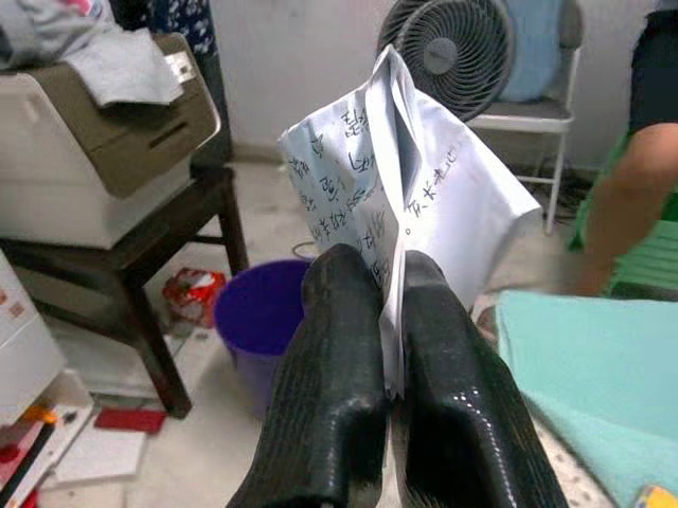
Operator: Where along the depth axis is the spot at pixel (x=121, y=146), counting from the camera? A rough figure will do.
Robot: about 0.64 m
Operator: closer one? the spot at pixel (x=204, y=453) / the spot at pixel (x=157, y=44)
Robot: the spot at pixel (x=157, y=44)
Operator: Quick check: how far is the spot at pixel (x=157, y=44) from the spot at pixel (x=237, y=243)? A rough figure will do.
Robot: about 0.48 m
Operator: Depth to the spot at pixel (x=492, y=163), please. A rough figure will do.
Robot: about 0.09 m
